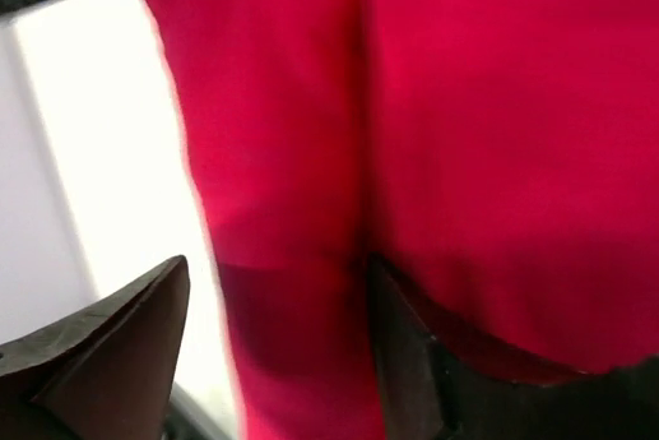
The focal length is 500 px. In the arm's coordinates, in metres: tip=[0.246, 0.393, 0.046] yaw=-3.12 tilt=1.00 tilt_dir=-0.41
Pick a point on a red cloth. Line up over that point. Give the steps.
Red cloth: at (445, 88)
Where the gripper would land: (275, 270)
Error right in the image ≈ 0.033 m
Error up in the image ≈ 0.059 m
Image right, in the arm's axes = (cos(yaw), sin(yaw)) = (cos(-3.12), sin(-3.12)) = (-1.000, -0.022)
Image up, in the arm's axes = (-sin(yaw), cos(yaw)) = (0.022, -1.000)
Move = error right * image right + error up * image up = 0.033 * (-1.000, -0.022) + 0.059 * (0.022, -1.000) = (-0.032, -0.060) m
Goal = tip + move = (0.246, 0.393) + (-0.032, -0.060) = (0.214, 0.333) m
Distance to move = sqrt((-0.032)^2 + (-0.060)^2) = 0.068 m
Lined up already (within 0.02 m)? 0.068 >= 0.02, so no
